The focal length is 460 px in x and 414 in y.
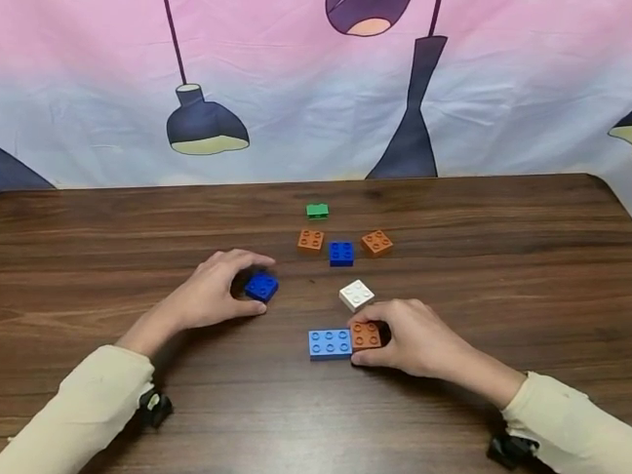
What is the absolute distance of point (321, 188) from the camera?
0.755m

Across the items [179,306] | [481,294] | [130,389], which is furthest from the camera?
[481,294]

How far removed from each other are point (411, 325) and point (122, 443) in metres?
0.331

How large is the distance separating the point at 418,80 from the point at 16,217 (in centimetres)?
63.1

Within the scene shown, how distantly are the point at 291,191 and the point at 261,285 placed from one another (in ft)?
0.699

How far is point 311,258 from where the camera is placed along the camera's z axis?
0.652 meters

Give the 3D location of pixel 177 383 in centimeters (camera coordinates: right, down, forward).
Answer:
(-15.9, 18.4, 54.2)

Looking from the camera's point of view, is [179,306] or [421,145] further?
[421,145]

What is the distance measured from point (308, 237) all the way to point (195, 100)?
0.255m

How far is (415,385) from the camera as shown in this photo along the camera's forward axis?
1.787ft

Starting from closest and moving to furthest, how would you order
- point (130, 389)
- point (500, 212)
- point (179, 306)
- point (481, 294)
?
point (130, 389) → point (179, 306) → point (481, 294) → point (500, 212)

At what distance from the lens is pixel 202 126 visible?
0.607 meters

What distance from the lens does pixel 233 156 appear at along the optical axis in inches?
26.25

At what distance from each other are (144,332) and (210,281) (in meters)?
0.090

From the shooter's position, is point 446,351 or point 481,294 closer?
point 446,351

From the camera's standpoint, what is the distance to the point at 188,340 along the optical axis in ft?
1.896

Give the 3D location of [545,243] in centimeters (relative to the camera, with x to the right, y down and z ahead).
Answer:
(32.6, 0.8, 67.2)

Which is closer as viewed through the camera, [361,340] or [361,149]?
[361,340]

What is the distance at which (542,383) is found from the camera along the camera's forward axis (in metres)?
0.441

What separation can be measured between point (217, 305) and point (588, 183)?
61.8 centimetres

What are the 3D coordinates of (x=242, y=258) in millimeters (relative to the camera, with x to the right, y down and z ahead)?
(-91, 29, 569)

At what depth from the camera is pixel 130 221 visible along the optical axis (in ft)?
2.269

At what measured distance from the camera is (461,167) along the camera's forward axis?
0.732 m
